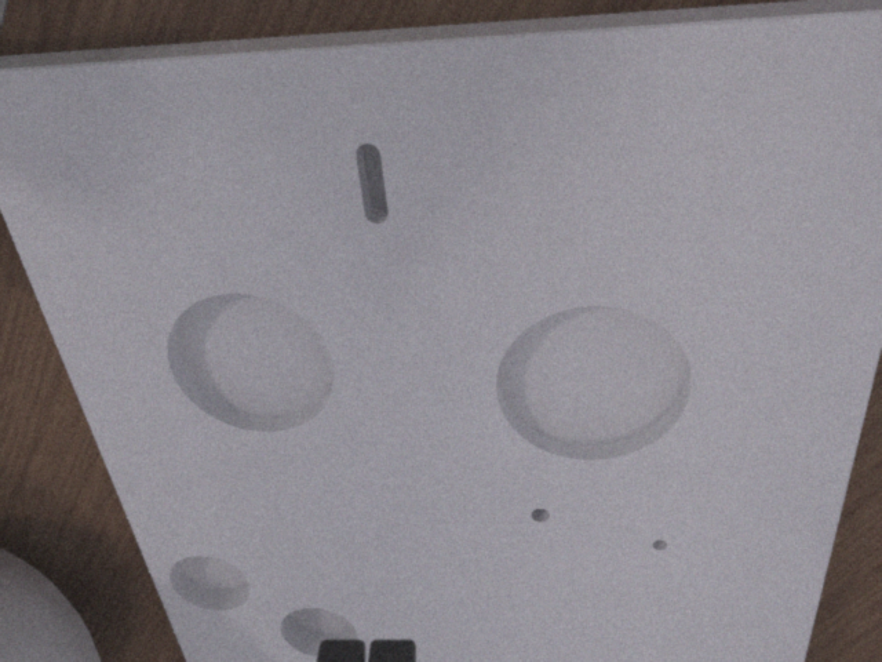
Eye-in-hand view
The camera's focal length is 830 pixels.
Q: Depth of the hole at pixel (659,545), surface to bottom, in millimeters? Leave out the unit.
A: 3
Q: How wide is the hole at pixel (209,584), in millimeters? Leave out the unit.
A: 25
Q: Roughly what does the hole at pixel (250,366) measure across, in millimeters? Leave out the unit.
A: 42
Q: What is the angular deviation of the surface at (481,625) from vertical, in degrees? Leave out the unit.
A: 90
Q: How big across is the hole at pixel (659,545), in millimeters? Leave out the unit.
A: 4
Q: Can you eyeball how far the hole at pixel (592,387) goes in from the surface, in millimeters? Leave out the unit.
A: 6
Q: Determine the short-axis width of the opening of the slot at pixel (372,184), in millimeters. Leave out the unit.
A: 5
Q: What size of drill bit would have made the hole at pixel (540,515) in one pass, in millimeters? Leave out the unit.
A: 5
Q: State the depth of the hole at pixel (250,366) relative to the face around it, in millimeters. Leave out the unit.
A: 7
